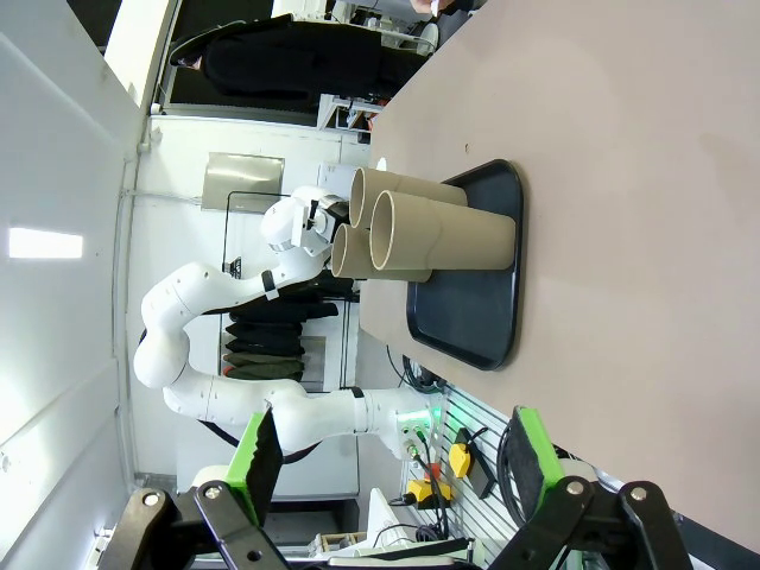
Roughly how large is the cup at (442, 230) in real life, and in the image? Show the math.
Real span: about 16.9 cm
Edge pixels: (371, 230), (514, 230)
Span in the image = 514 - 371 = 143 px
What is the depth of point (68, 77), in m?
2.08
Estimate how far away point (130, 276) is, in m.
3.85
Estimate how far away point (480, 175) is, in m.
0.56
